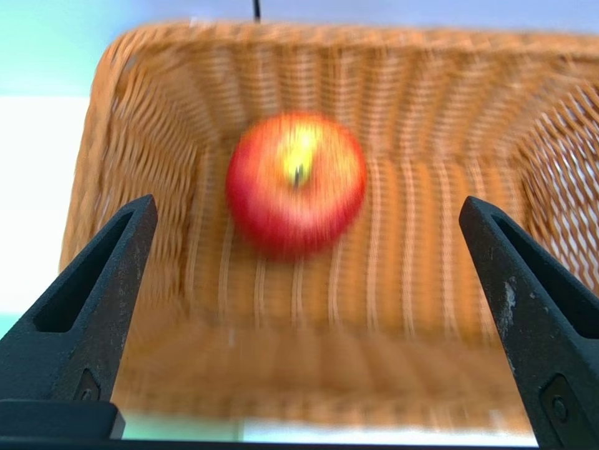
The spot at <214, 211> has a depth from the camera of 278mm.
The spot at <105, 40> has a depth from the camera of 240mm.
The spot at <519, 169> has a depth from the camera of 288mm.
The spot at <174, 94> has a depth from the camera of 246mm.
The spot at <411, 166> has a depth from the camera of 287mm.
